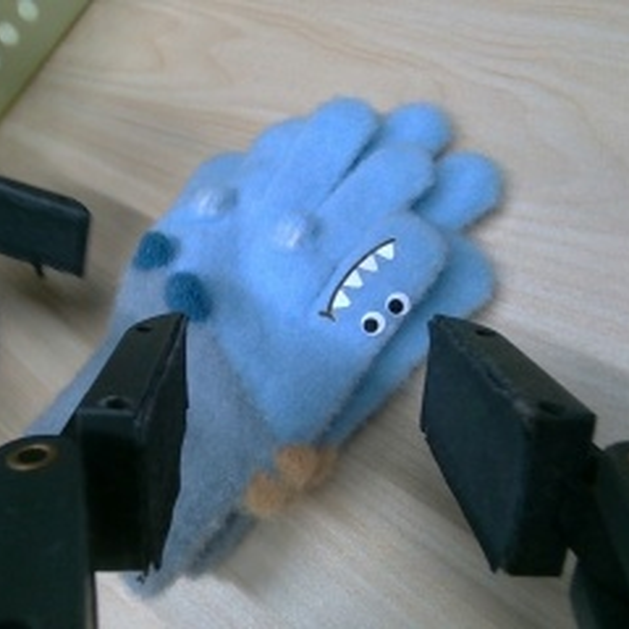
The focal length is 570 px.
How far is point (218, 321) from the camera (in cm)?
14.4
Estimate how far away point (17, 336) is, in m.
0.215
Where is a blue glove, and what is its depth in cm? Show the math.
Position in the image: (307, 252)
Edges: (153, 228), (362, 418)
Size in pixels = √((362 − 153)² + (418 − 228)²) = 282 px
Actual size ≈ 7.7 cm
Depth = focal length × actual size ÷ size in pixels = 570 × 7.7 ÷ 282 = 15.6 cm
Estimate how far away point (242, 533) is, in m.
0.143
